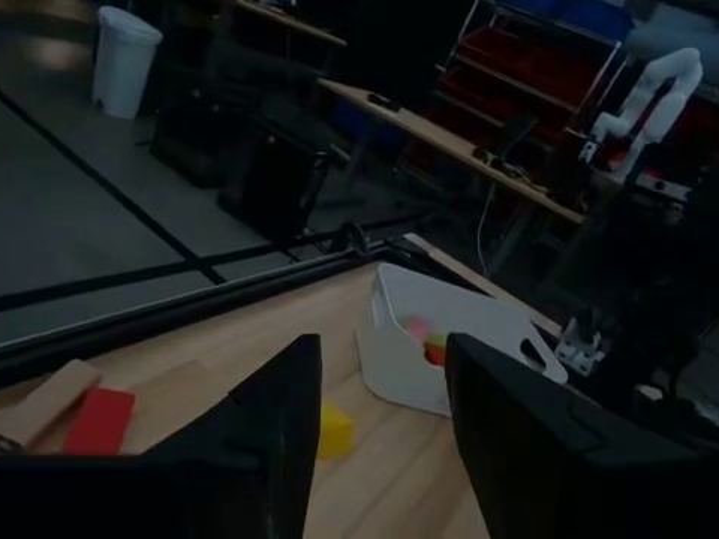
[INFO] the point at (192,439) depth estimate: 0.06 m.
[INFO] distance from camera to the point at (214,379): 0.40 m.
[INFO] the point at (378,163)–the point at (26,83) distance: 2.67 m.
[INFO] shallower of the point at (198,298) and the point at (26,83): The point at (198,298).
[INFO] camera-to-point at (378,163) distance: 4.24 m.
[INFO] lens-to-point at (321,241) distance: 2.83 m.
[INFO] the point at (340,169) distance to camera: 3.85 m.
